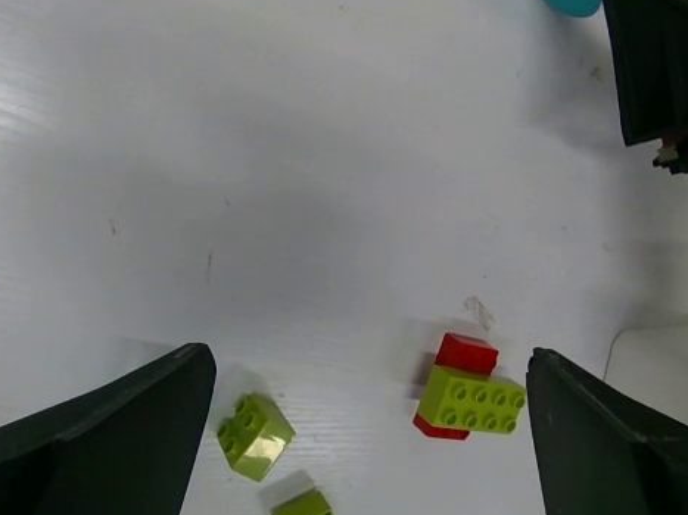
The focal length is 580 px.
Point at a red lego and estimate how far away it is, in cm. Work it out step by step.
Position in the image: (461, 352)
Endpoints: (441, 348), (495, 361)
Size in pixels = √((495 - 441)² + (361 - 348)²) = 56 px
True size ≈ 3.5 cm
Distance = focal length · true size / size in pixels = 580 · 3.5 / 56 = 36.2 cm
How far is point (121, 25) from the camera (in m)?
0.237
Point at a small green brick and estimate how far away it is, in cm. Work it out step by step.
Position in the image: (258, 433)
Endpoints: (231, 466), (276, 404)
Size in pixels = √((276 - 231)² + (466 - 404)²) = 77 px
True size ≈ 4.0 cm
Distance = focal length · true size / size in pixels = 580 · 4.0 / 77 = 30.1 cm
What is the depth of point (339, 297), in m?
0.322
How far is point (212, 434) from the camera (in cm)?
31.0
